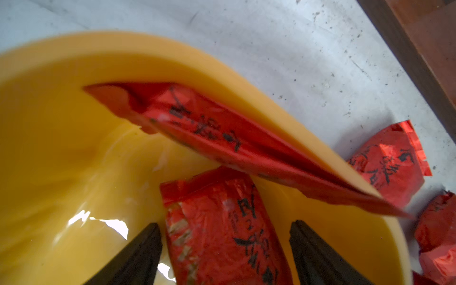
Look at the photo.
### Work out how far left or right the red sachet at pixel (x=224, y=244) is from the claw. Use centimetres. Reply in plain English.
Probably 0.1 cm left.

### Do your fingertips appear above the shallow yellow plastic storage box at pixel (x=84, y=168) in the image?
No.

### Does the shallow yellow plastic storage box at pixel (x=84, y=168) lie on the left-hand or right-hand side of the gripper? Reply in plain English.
Should be left.

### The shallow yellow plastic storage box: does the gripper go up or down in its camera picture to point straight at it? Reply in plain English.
It has to go up to point at the shallow yellow plastic storage box.

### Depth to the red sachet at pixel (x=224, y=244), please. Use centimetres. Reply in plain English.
8.1 cm from the camera.

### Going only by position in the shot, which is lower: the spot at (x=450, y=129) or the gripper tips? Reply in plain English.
The gripper tips are lower in the shot.

